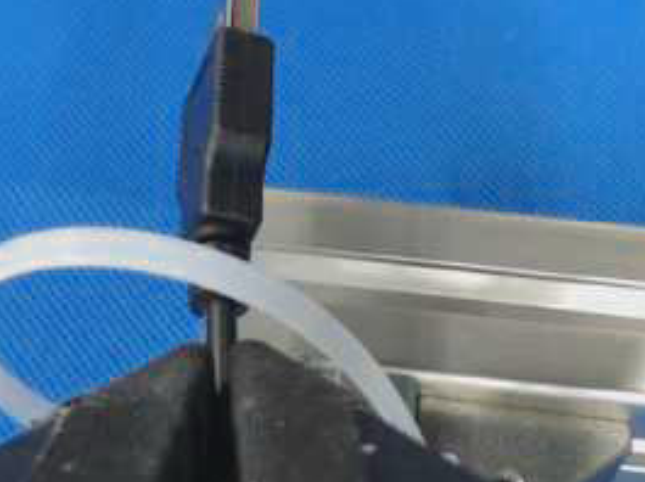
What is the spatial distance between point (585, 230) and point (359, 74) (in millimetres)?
66

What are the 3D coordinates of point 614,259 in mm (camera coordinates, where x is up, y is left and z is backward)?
(-2, -38, -208)

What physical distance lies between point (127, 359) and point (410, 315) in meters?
0.05

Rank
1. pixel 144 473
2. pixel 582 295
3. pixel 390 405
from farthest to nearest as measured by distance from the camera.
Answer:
pixel 582 295
pixel 390 405
pixel 144 473

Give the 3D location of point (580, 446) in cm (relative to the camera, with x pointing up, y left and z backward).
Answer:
(-2.6, -3.2, -19.7)

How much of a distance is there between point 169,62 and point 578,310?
91 mm

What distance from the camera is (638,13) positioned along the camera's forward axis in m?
0.28

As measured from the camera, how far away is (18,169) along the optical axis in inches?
9.81

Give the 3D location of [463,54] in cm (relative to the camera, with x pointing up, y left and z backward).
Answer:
(3.1, -2.3, -26.7)

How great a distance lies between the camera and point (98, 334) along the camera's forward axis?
0.23 m

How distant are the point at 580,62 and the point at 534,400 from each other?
0.09 metres

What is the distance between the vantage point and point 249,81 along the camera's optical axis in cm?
17.0

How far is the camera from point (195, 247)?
6.46 inches

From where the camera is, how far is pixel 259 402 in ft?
0.42

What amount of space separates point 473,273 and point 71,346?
62 mm

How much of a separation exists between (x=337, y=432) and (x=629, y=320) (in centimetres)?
9.5

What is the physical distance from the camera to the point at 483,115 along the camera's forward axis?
0.26m

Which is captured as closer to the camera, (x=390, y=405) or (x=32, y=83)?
(x=390, y=405)

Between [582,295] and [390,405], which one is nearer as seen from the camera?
[390,405]

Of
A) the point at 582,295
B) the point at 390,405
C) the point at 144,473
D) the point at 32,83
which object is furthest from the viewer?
the point at 32,83

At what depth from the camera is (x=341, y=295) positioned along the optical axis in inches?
8.03

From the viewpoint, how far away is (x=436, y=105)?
0.855 ft
